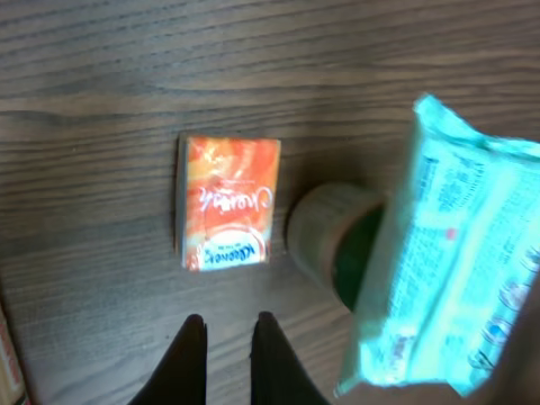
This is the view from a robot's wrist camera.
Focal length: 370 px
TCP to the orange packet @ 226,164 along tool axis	11.2 centimeters
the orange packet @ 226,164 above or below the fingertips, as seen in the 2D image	above
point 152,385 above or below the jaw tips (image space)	below
